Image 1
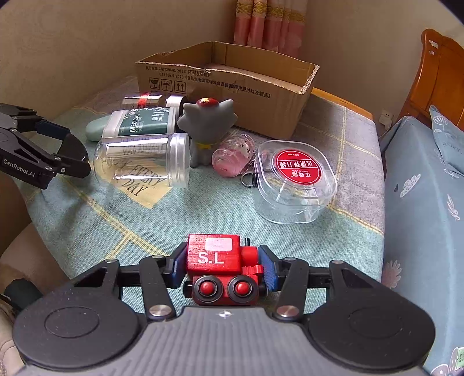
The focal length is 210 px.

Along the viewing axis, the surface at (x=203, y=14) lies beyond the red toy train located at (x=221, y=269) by 15.6 inches.
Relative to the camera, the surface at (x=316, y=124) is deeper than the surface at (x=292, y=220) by 5.2 inches.
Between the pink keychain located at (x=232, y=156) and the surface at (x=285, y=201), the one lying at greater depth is the pink keychain located at (x=232, y=156).
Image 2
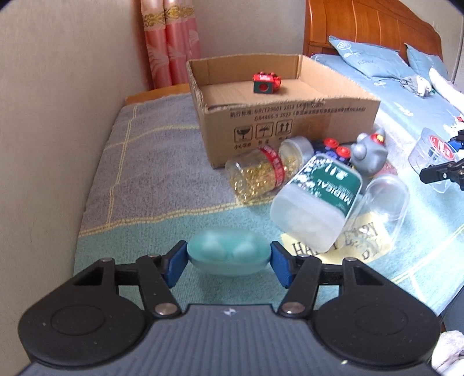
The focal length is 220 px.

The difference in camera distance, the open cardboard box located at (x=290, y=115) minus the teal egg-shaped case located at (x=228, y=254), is 3.7 inches.
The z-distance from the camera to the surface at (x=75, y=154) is 8.7 inches.
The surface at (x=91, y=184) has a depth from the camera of 10.1 inches.
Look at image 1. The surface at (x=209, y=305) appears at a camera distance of 4.3 inches.
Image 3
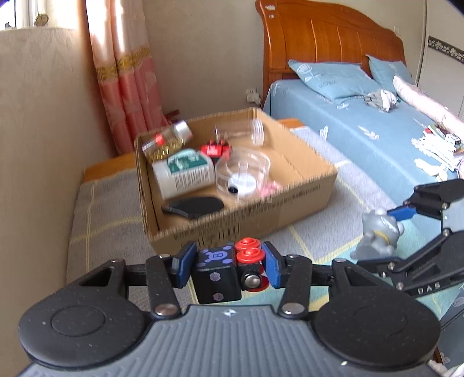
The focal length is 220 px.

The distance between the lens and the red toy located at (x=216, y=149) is 14.5 inches.
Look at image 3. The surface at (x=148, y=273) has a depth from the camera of 3.3 inches.
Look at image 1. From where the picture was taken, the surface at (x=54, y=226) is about 6.7 inches away.
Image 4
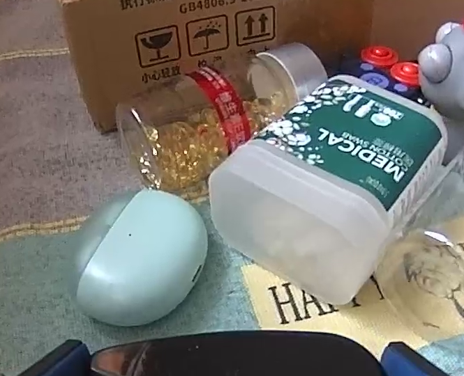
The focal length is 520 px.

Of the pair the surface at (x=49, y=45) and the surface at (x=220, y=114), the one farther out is the surface at (x=49, y=45).
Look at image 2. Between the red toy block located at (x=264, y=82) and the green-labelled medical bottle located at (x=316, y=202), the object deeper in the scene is the red toy block.
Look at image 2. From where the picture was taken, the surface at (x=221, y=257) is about 5.0 inches away.
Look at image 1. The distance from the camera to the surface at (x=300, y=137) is 11.4 inches.
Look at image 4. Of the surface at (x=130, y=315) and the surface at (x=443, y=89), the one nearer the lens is the surface at (x=130, y=315).
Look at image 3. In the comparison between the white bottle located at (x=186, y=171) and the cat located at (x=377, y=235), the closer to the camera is the cat.
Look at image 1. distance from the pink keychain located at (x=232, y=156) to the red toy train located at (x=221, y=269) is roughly 4.8 inches
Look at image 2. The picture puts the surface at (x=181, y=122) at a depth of 12.5 inches.
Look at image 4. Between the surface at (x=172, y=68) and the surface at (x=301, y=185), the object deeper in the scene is the surface at (x=172, y=68).
